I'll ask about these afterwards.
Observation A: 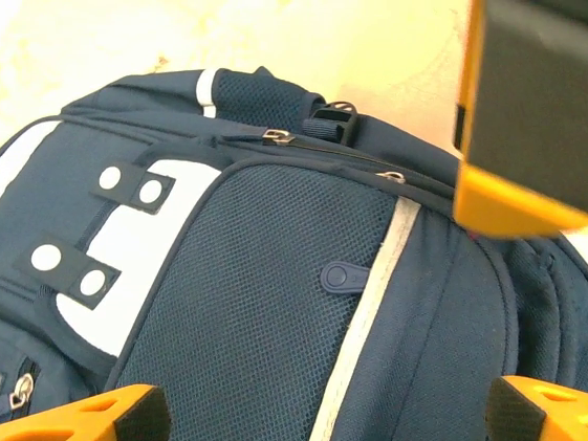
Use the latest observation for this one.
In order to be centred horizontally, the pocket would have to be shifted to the right.
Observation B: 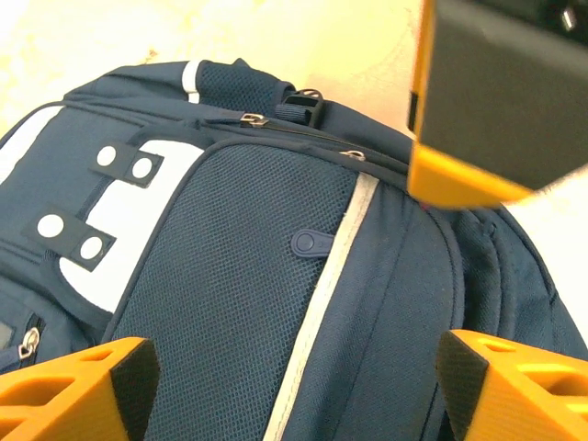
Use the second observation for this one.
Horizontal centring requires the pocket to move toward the right.
